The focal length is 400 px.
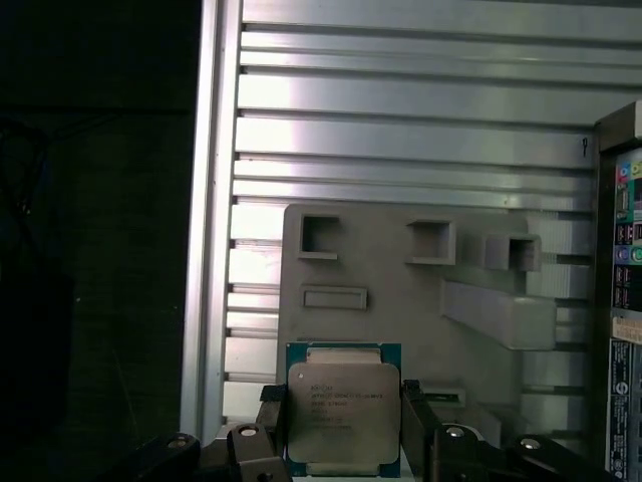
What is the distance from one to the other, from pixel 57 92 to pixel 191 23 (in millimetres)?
460

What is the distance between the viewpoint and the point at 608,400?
0.340 m

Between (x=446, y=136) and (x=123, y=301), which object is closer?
(x=446, y=136)

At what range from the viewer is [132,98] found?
1.201 m

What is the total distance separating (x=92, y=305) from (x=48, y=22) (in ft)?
2.868

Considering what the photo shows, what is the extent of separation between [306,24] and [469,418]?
0.383m

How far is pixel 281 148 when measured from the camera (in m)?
0.362

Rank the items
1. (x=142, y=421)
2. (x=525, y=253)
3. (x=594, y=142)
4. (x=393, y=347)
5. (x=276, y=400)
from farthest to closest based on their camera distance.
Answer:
(x=142, y=421), (x=594, y=142), (x=525, y=253), (x=393, y=347), (x=276, y=400)

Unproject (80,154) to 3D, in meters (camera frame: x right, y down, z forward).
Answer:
(-0.729, -0.278, 1.206)

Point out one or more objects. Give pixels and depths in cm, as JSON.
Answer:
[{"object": "grey fixture plate", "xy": [401, 321], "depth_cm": 35.1}, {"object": "cpu", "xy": [343, 412], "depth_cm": 14.8}]

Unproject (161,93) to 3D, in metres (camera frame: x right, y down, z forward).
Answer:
(-0.479, -0.459, 1.200)

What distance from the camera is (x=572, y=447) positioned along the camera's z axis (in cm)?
35.6

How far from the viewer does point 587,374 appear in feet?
1.157

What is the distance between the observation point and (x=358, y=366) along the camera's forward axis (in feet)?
0.495

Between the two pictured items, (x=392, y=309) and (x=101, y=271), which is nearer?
(x=392, y=309)

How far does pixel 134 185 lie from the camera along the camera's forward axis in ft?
3.953

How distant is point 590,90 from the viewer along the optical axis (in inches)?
14.24

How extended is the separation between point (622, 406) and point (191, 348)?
0.379 metres
